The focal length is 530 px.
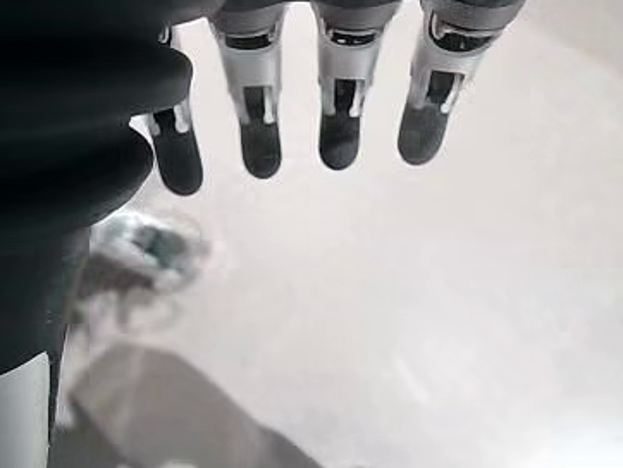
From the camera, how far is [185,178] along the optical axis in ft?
0.456

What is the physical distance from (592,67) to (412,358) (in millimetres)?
429

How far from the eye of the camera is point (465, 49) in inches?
4.31

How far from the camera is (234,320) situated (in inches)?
25.57

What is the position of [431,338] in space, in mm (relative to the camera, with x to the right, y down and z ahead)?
(137, 120, 604)

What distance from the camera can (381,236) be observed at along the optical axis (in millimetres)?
652

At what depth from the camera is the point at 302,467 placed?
586 mm

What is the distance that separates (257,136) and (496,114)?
1.970ft

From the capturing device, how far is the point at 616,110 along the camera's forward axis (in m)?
0.648

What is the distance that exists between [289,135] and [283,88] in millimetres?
75

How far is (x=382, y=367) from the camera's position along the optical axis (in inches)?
23.74

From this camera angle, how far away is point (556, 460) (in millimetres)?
542

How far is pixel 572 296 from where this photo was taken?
58.9 centimetres

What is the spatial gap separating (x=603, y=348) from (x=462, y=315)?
0.147m

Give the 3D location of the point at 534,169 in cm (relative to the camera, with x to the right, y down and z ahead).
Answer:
(26.9, -7.7, 64.3)

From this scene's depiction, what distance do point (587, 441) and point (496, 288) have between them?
0.179m

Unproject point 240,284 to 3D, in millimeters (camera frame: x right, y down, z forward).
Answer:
(-91, 65, 663)

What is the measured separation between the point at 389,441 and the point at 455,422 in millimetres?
74
